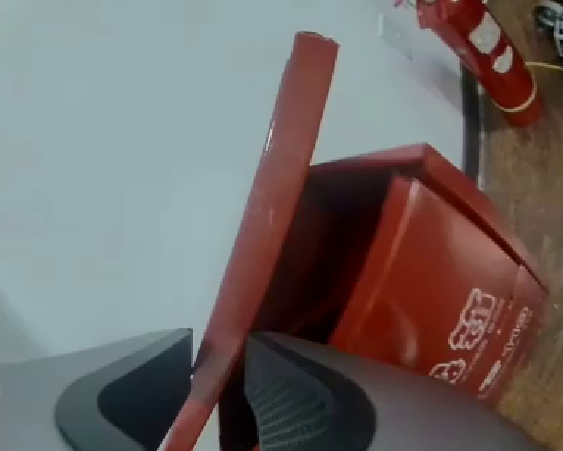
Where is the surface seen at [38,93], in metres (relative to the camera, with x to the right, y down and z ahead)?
(-0.364, -0.223, 0.186)

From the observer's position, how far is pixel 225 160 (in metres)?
0.31

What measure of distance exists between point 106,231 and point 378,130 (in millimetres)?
489

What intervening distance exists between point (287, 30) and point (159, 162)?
1.078ft

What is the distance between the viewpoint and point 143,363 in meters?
0.06

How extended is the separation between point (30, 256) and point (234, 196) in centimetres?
36.5

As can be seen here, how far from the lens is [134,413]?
0.05m

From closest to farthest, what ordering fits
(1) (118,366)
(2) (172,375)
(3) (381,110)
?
(1) (118,366), (2) (172,375), (3) (381,110)

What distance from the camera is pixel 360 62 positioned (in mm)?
381

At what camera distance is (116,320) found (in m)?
0.27

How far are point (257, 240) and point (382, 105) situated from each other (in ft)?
1.43

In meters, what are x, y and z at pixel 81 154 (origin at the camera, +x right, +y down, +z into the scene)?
(-0.284, -0.109, 0.231)

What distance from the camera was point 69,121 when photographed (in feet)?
0.71

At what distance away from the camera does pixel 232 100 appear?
0.31m

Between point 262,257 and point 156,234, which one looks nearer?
point 262,257

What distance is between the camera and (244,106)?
31.6 cm

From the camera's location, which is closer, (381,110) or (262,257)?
(262,257)
